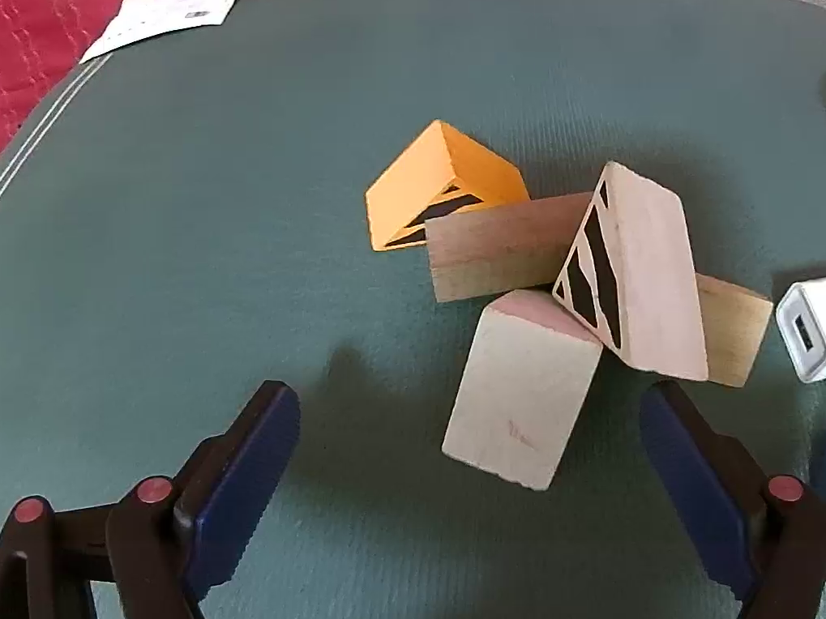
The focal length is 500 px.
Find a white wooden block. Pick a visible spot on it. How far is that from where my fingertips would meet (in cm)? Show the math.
Where the fingertips would meet: at (472, 377), depth ~ 13.1 cm
White wooden block: at (531, 364), depth ~ 11.2 cm
Ahead = object depth - fingertip depth = 11.2 - 13.1 = -1.9 cm
Right of the fingertips ~ 1.4 cm
Down from the fingertips ~ -0.8 cm
Distance = sqrt(ahead**2 + right**2 + down**2) = sqrt((-1.9)**2 + 1.4**2 + (-0.8)**2) = 2.5 cm
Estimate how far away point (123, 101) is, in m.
0.25
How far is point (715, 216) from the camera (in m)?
0.17
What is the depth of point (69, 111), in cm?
25.3
